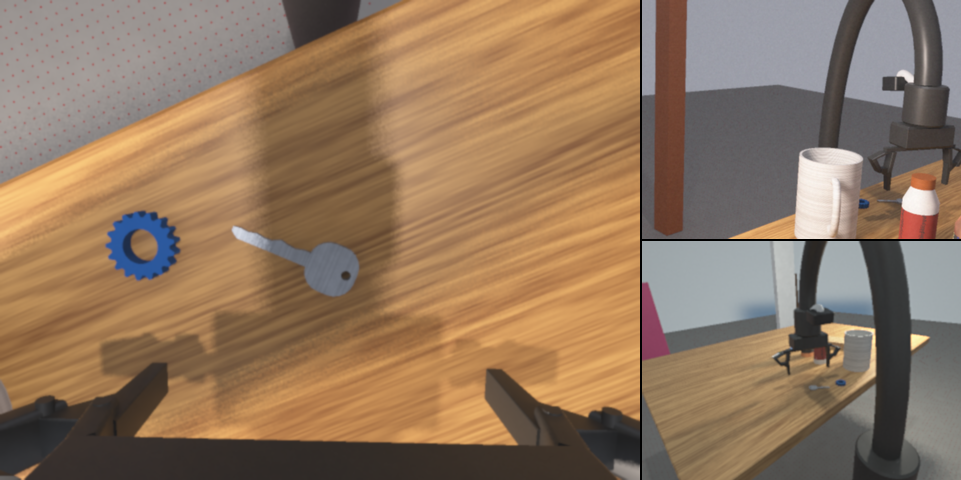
Does point (439, 303) sit beyond the 9 centimetres mark from the camera? Write 1 for yes and 0 for no.
Answer: 1
So how far away from us is the key seen at (315, 262) in this picture, in centimeters?
Answer: 17.5 centimetres.
please estimate depth for the gear seen at (130, 256)
In centimeters, please.
Answer: 17.5 centimetres.
Range to point (17, 6), in centimeters?
Answer: 77.8 centimetres.
Is point (200, 304) more than 7.6 centimetres from where the picture was taken? Write 1 for yes and 0 for no.
Answer: 1
So how far away from us is point (444, 396) in this picture, in centimeters?
Answer: 18.6 centimetres.
